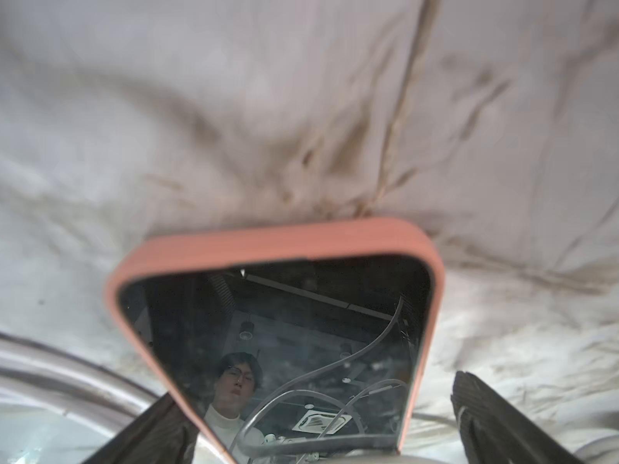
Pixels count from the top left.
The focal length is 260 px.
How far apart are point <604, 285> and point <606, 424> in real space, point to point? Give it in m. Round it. Approx. 0.12 m
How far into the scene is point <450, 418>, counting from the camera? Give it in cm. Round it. Approx. 11 cm
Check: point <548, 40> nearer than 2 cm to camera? No
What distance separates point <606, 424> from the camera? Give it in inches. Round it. Approx. 5 in
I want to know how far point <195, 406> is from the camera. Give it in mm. Approx. 80 mm
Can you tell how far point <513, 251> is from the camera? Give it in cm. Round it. Approx. 6 cm
